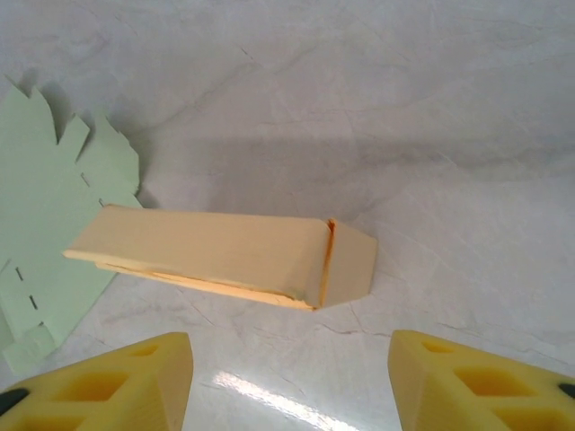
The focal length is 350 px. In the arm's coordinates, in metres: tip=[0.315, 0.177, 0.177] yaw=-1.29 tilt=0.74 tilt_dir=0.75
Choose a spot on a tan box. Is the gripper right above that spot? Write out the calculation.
Tan box: at (308, 264)
Spot straight below the gripper: (381, 308)
Gap right in the image ≈ -0.011 m
Gap up in the image ≈ 0.025 m
Image right, in the arm's axes = (cos(yaw), sin(yaw)) = (cos(-1.29), sin(-1.29)) = (0.277, -0.961)
Image up, in the arm's axes = (-sin(yaw), cos(yaw)) = (0.961, 0.277)
Move = gap right · image right + gap up · image up = -0.011 · (0.277, -0.961) + 0.025 · (0.961, 0.277) = (0.021, 0.017) m
New position = tip + move = (0.315, 0.177) + (0.021, 0.017) = (0.336, 0.194) m
Length of the move = √(0.021² + 0.017²) = 0.027 m
Lined up (within 0.02 m)? 0.027 ≥ 0.02, so no
